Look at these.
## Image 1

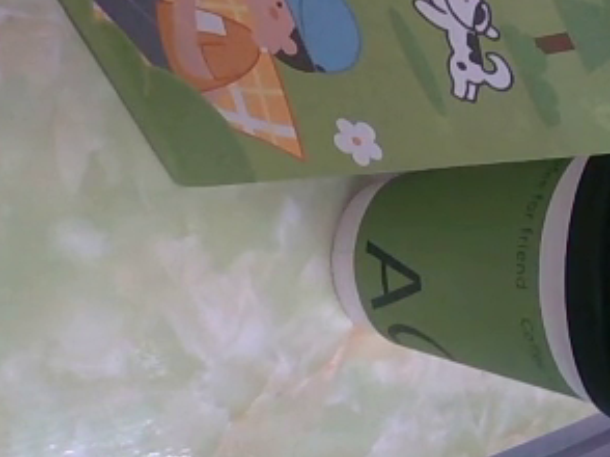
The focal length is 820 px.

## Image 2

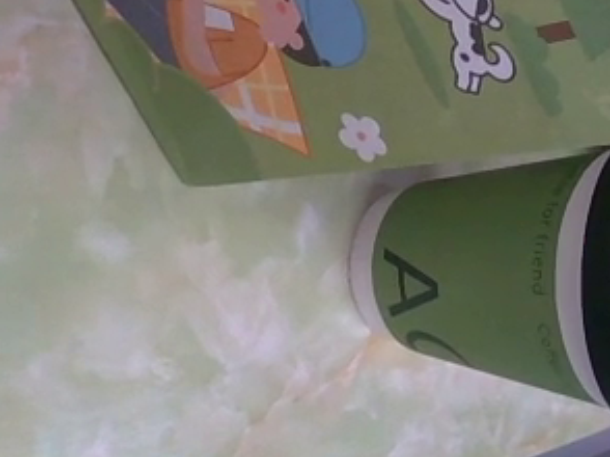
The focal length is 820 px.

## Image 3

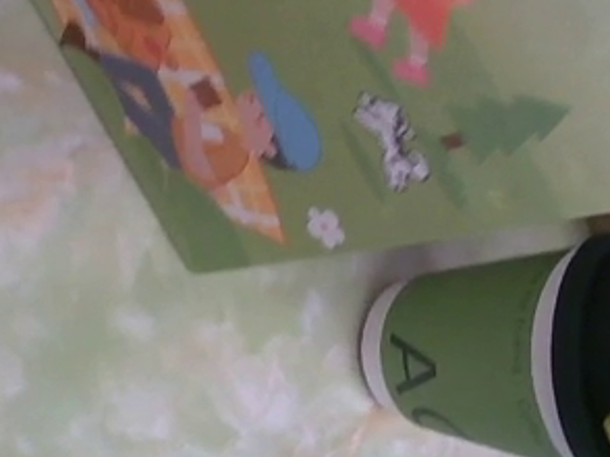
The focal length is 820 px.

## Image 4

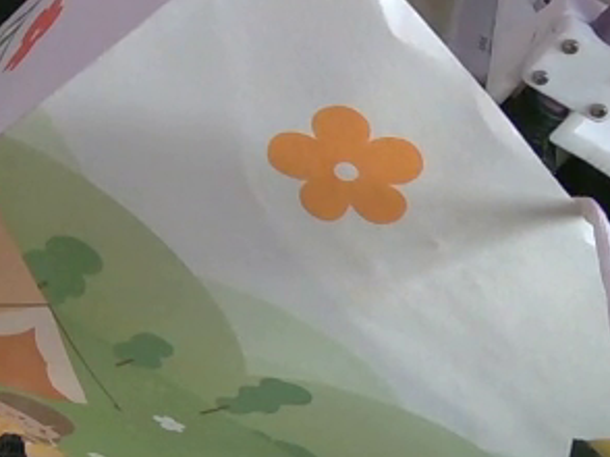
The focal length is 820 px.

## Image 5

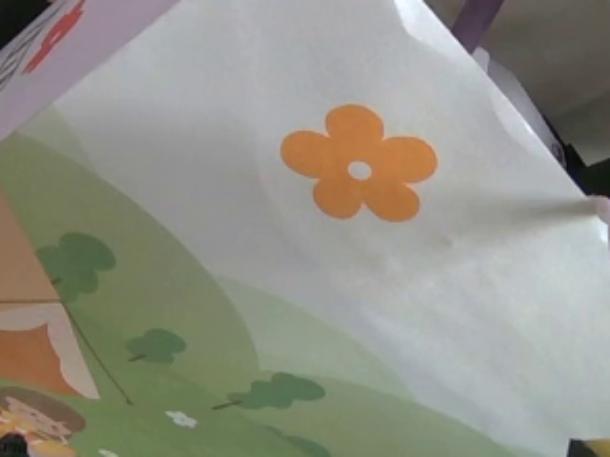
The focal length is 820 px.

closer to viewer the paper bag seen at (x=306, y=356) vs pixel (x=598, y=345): pixel (x=598, y=345)
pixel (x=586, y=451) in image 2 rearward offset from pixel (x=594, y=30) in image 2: 0.29 m
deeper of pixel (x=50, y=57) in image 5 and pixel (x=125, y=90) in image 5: pixel (x=50, y=57) in image 5
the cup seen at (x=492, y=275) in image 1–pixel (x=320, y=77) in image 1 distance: 0.09 m
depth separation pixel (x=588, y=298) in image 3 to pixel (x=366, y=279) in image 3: 0.10 m
